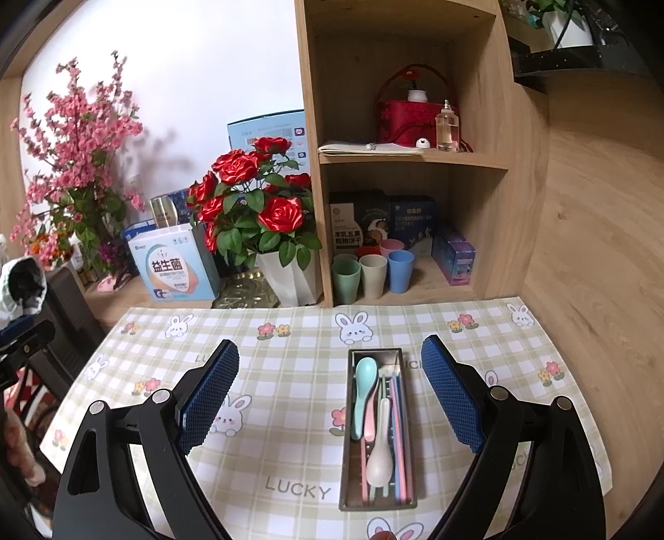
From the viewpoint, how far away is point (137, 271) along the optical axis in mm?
935

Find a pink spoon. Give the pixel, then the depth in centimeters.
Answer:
[370,420], 34.7 centimeters

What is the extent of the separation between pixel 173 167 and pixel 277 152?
604 mm

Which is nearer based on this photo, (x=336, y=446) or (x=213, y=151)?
(x=336, y=446)

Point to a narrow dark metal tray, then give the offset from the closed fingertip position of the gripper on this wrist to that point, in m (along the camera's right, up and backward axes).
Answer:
(347, 457), offset (0.025, -0.206, -0.151)

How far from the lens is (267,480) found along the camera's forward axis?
281 millimetres

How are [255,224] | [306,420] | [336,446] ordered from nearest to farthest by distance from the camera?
[336,446], [306,420], [255,224]

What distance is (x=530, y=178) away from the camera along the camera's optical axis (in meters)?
0.417

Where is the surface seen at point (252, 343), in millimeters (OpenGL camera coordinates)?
(-167, -149, -538)

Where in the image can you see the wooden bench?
[581, 266]

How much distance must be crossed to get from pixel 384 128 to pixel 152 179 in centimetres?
89.7

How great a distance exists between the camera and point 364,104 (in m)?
0.645

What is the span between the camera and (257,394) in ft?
1.386

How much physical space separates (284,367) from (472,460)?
0.382m

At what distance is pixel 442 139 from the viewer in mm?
494

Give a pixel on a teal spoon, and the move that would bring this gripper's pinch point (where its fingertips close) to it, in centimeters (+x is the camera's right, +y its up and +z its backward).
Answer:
[365, 386], offset (6.3, -15.0, -27.1)

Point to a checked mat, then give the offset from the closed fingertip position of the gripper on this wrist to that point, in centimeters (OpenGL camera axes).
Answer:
(291, 374), offset (-7.1, -15.1, -33.2)

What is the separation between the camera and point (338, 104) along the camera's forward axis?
64.9 centimetres

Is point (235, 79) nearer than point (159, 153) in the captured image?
Yes

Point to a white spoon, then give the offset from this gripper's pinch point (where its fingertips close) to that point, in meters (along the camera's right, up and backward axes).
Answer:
[380,461], offset (0.071, -0.219, -0.152)

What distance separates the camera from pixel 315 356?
19.63 inches

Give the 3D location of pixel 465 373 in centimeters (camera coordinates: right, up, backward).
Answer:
(5.1, -3.6, -8.1)

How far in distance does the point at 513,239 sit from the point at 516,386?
34.6cm
